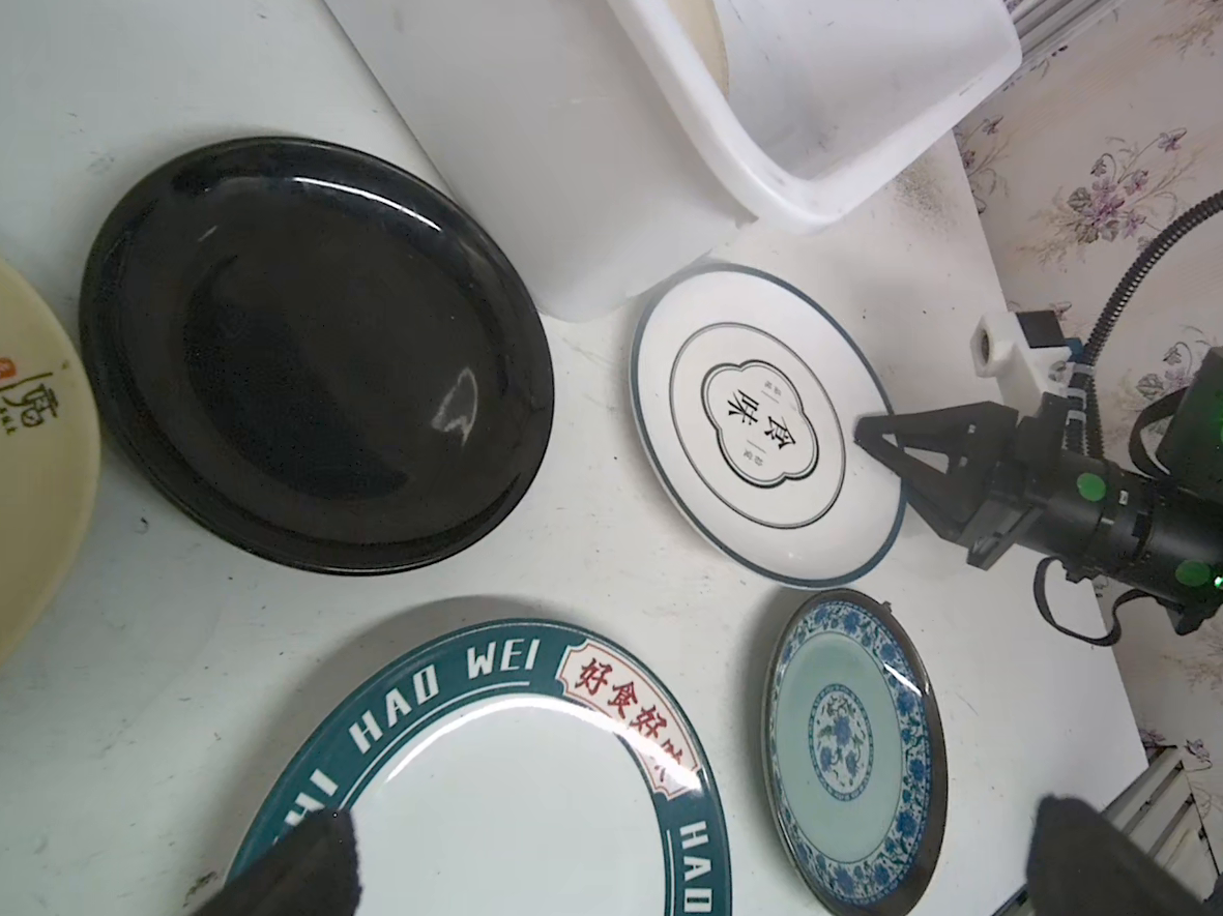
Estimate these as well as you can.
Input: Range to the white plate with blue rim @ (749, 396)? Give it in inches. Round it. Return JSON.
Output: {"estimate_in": 16}
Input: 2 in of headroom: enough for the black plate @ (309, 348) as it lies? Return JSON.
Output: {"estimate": true}
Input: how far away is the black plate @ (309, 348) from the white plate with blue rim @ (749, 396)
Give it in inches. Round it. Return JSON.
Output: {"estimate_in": 9}
